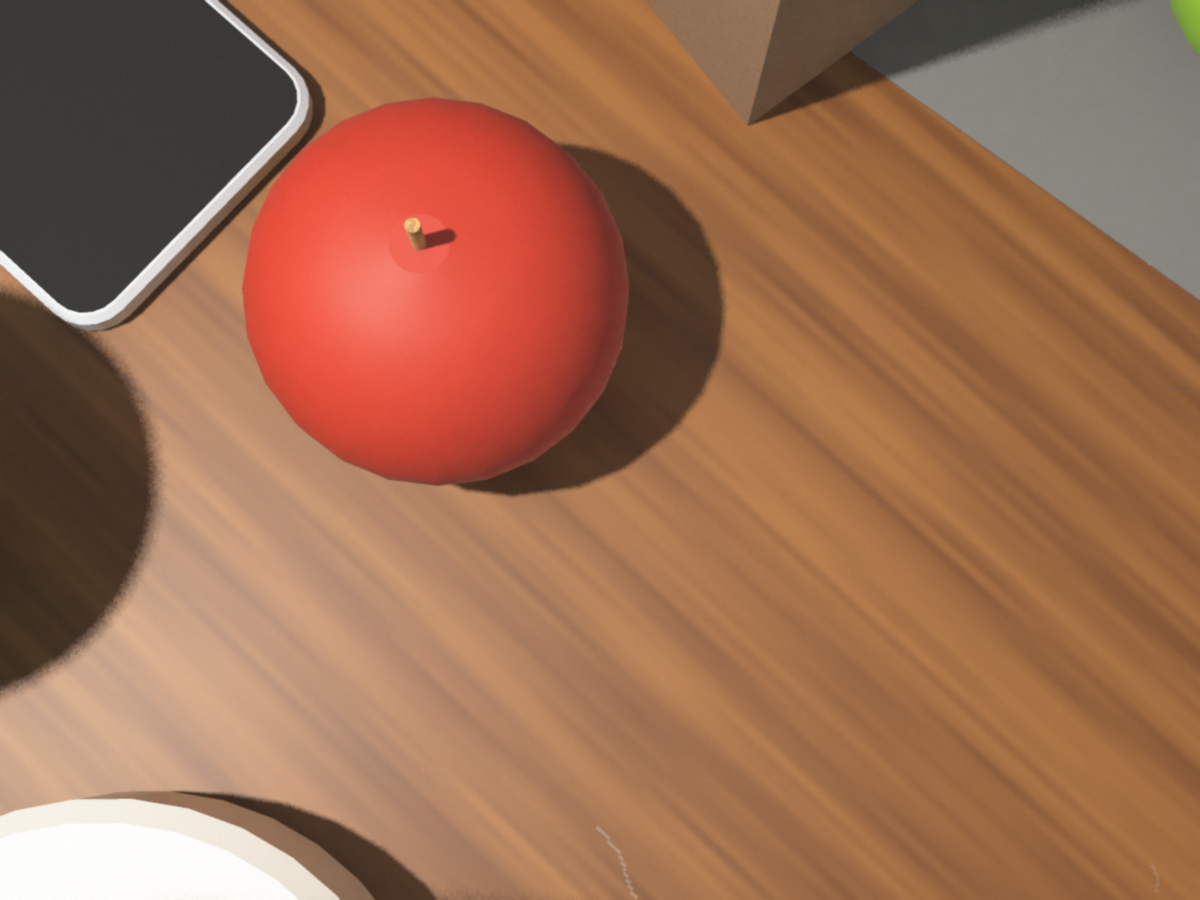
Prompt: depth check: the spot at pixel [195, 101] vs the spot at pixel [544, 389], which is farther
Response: spot at pixel [195, 101]

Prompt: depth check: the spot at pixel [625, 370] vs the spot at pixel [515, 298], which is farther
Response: spot at pixel [625, 370]

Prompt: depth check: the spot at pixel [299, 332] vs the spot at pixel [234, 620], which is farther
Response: spot at pixel [234, 620]

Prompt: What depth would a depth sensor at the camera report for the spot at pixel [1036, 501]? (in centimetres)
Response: 32.8

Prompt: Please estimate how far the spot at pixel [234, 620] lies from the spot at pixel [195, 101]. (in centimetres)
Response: 10.7

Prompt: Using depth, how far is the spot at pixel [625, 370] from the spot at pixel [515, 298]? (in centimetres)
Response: 6.5

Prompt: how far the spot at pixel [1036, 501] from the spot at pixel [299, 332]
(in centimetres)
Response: 15.3

